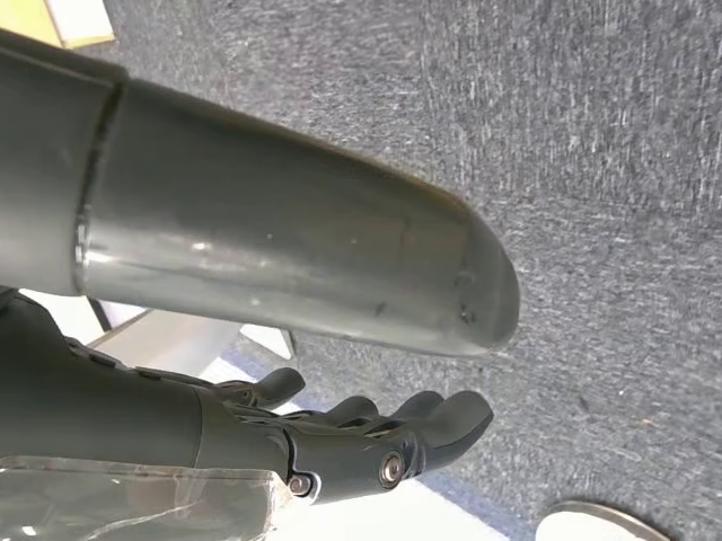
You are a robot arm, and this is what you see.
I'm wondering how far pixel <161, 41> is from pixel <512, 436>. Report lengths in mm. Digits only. 1321
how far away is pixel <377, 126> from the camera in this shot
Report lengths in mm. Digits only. 900
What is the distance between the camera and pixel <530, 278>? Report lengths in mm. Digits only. 819
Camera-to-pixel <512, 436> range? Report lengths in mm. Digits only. 1025
